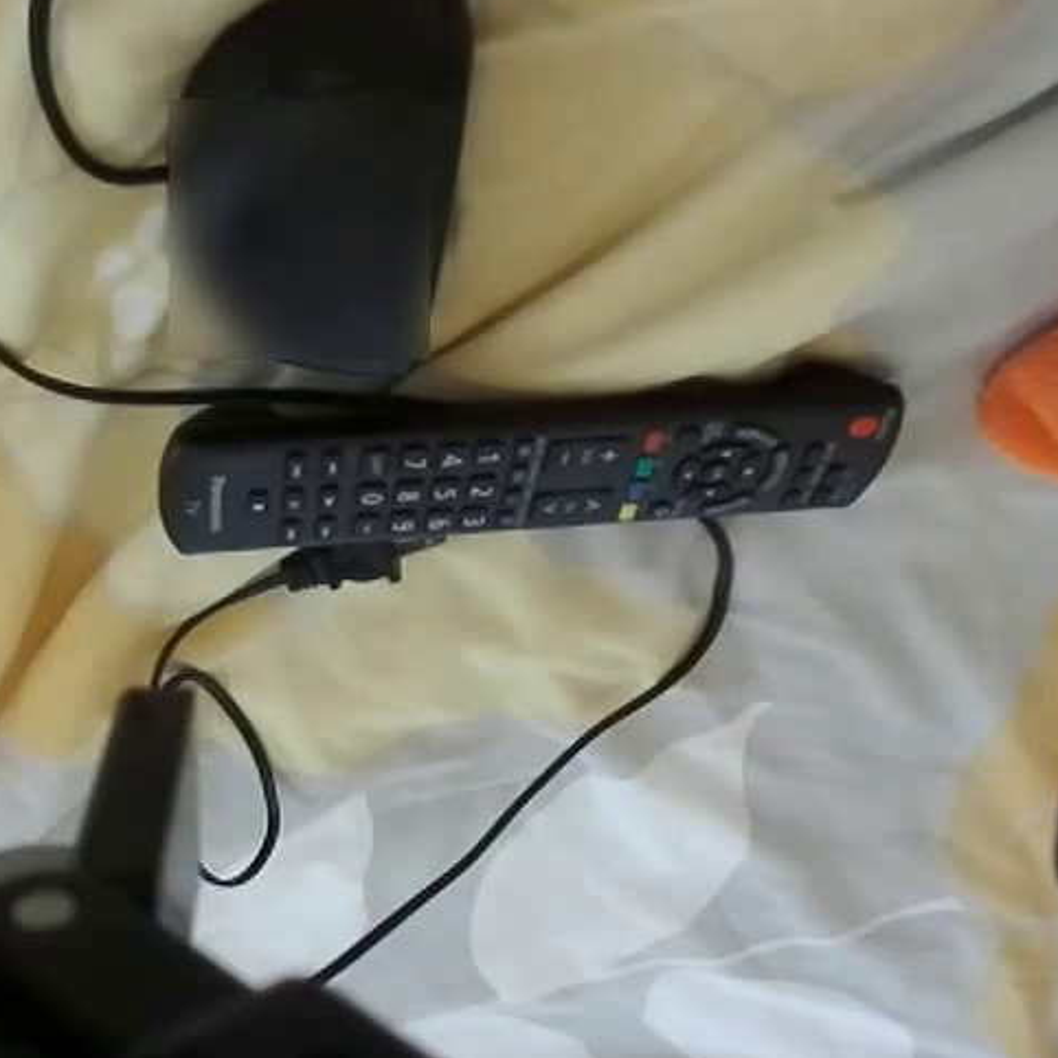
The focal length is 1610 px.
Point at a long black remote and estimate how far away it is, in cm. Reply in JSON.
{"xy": [396, 470], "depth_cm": 44.7}
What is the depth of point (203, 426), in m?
0.44
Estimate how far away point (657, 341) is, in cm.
43.5
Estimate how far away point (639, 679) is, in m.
0.55
